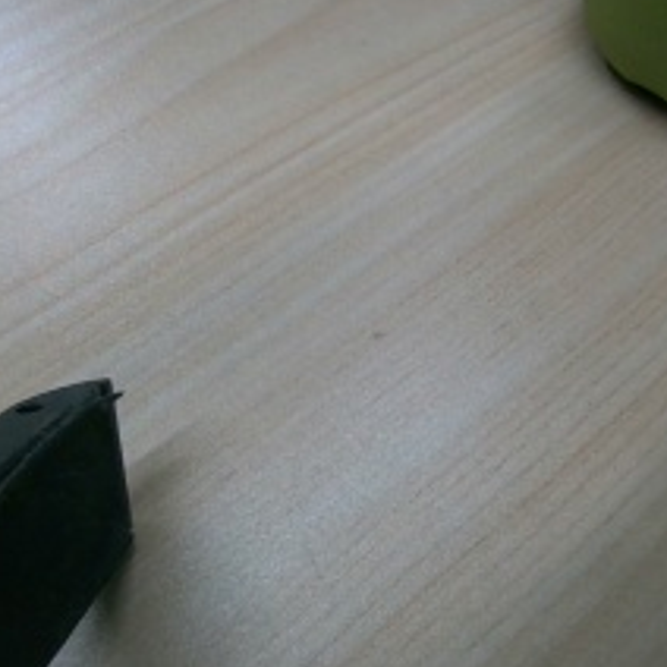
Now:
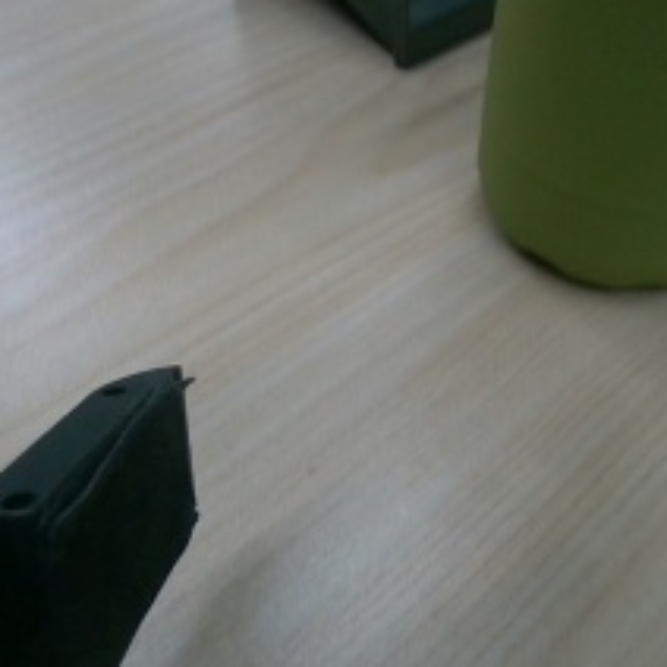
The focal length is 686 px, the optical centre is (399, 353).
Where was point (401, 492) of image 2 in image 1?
[483, 363]
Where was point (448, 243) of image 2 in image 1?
[537, 73]
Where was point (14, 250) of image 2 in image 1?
[26, 72]
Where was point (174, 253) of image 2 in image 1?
[212, 78]
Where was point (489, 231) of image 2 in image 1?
[587, 59]
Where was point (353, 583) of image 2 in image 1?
[429, 465]
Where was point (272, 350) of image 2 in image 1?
[329, 195]
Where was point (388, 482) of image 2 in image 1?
[468, 352]
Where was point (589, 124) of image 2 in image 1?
out of view
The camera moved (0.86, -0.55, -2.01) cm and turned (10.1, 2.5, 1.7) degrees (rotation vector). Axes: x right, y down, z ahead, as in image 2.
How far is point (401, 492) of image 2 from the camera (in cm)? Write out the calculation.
Same point in image 1: (483, 363)
Lens distortion: small
Corrected for the turn = (483, 363) rotated by (-10.1, -2.5, -1.7) degrees = (456, 483)
Parallax in x = 456 - 401 = 55 px
Pixels from centre = 456 - 399 = 57 px
Depth = (focal length · move right - pixels from centre · move ahead) / parallax = (686 · 0.86 - 57 · (-2.01)) / 55 = (589.96 - (-114.57)) / 55 = 704.53 / 55 = 12.8 cm
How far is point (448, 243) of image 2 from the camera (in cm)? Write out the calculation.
Same point in image 1: (537, 73)
Lens distortion: small
Corrected for the turn = (537, 73) rotated by (-10.1, -2.5, -1.7) degrees = (493, 204)
Parallax in x = 493 - 448 = 45 px
Pixels from centre = 493 - 399 = 94 px
Depth = (focal length · move right - pixels from centre · move ahead) / parallax = (686 · 0.86 - 94 · (-2.01)) / 45 = (589.96 - (-188.94)) / 45 = 778.9 / 45 = 17.3 cm
